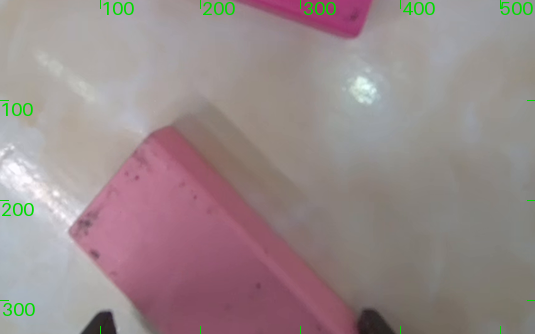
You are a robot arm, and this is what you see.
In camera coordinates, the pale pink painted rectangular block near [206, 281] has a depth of 86 mm.
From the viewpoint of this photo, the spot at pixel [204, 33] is 94 mm away.
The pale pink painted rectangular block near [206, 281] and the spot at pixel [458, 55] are 69 mm apart.
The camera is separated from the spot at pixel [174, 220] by 84 mm.
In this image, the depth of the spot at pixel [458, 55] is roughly 92 mm.
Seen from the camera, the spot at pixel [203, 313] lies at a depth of 88 mm.
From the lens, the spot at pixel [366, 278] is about 104 mm away.
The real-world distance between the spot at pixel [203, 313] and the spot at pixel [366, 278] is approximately 39 mm.
